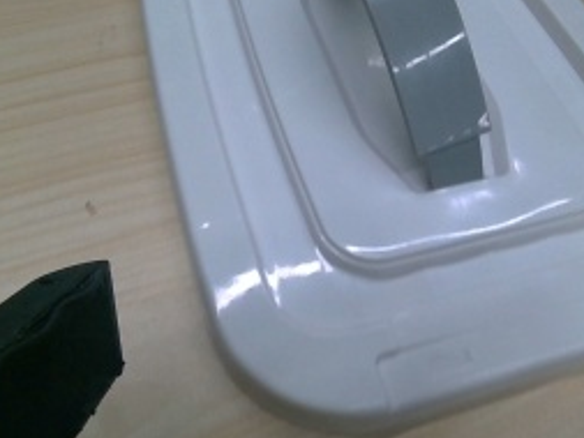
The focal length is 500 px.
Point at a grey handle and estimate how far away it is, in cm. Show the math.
Position in the image: (428, 74)
Endpoints: (395, 86), (474, 60)
Apparent size = sqrt((474 - 395)**2 + (86 - 60)**2) = 83 px
True size ~ 2.5 cm
Distance from the camera = focal length * true size / apparent size = 500 * 2.5 / 83 = 15.1 cm
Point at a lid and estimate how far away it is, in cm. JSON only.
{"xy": [289, 289], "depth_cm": 14.1}
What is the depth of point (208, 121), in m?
0.168
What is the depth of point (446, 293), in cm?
14.3
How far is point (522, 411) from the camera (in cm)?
13.6
